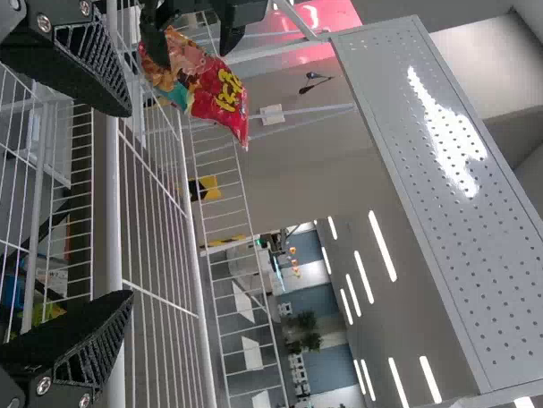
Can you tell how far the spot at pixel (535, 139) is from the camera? About 2035 millimetres
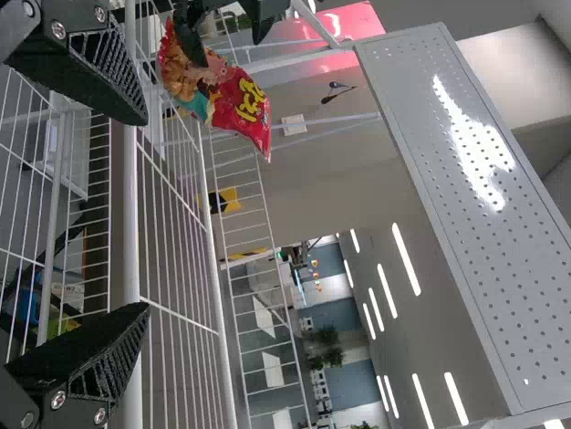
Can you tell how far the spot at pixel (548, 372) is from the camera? About 449 millimetres
